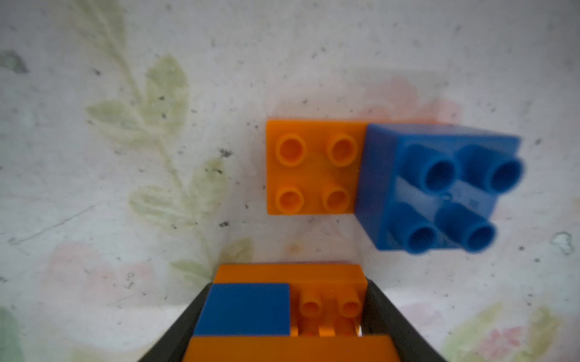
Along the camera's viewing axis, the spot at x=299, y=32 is 0.06 meters out.
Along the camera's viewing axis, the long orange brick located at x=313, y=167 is 0.07 meters out.
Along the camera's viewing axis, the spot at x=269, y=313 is 0.07 meters out.
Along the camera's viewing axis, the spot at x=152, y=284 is 0.09 meters out.
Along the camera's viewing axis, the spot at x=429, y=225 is 0.05 meters out.
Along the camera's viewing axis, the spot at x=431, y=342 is 0.12 meters out.
